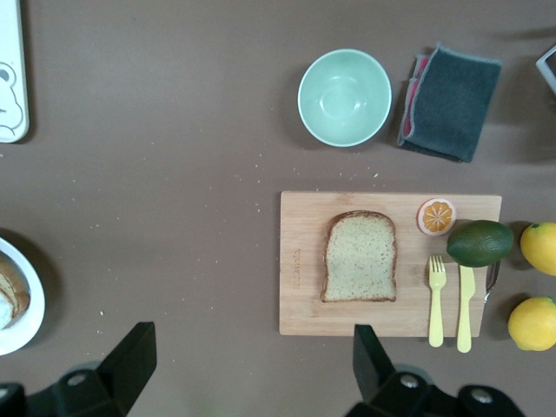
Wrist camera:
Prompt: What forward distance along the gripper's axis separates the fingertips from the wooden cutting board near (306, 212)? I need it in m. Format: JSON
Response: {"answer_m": 0.346}

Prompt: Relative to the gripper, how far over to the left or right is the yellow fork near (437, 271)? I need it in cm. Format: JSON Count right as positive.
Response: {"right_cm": 25.5}

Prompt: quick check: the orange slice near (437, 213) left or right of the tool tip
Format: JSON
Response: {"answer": "right"}

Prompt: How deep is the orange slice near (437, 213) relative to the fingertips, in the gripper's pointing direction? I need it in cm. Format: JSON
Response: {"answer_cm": 33.5}

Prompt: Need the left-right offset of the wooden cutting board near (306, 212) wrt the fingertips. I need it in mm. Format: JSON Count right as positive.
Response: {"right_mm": 53}

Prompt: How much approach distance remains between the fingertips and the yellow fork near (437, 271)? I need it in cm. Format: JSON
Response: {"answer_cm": 33.9}

